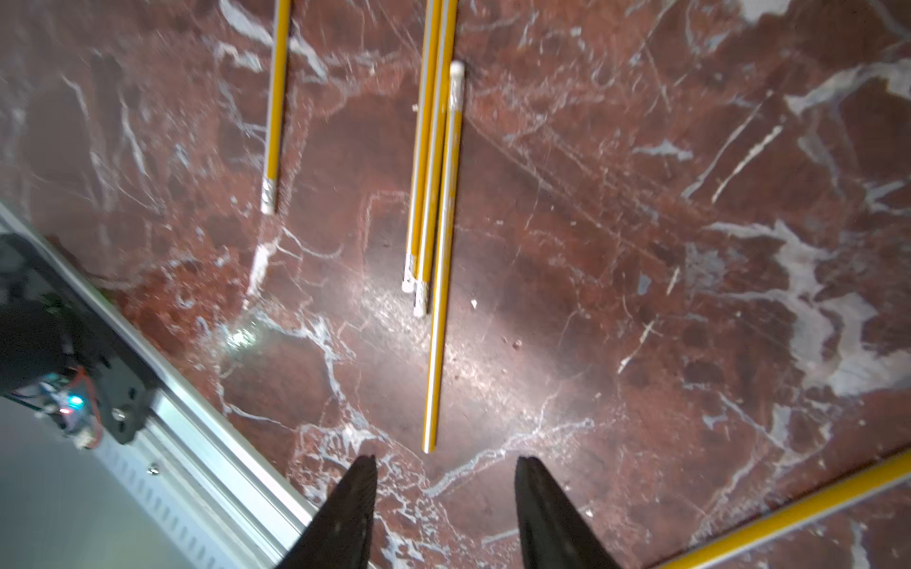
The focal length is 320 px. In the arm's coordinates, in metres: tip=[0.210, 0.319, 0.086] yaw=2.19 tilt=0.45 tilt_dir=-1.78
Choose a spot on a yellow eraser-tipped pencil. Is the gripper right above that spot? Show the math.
Yellow eraser-tipped pencil: pixel (432, 20)
Where the gripper would land: (493, 367)
Offset right in the picture ≈ -0.032 m
Offset up in the picture ≈ 0.159 m
Picture right, in the arm's axes = (cos(yaw), sin(yaw)) = (cos(2.19), sin(2.19)) = (-0.580, 0.814)
Picture up, in the arm's axes = (-sin(yaw), cos(yaw)) = (-0.814, -0.580)
Move = offset right · picture right + offset up · picture up = -0.032 · (-0.580, 0.814) + 0.159 · (-0.814, -0.580) = (-0.111, -0.118) m
New position = tip + move = (0.210, 0.319) + (-0.111, -0.118) = (0.099, 0.201) m
Length of the move = √((-0.111)² + (-0.118)²) = 0.162 m
Lined up (within 0.02 m)? 0.162 ≥ 0.02, so no
